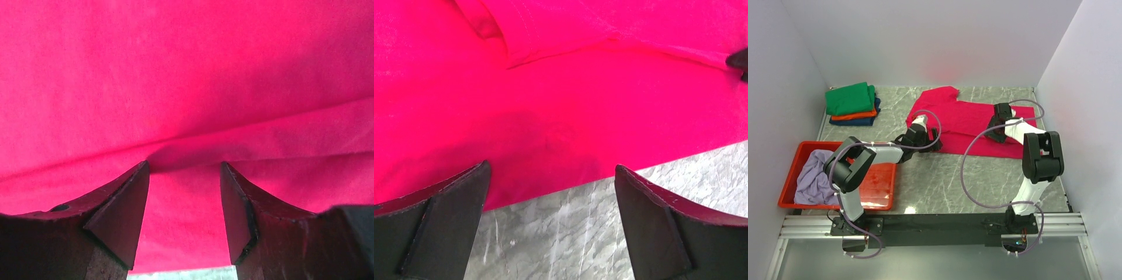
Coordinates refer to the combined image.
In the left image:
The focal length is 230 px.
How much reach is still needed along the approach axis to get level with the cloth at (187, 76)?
3.4 centimeters
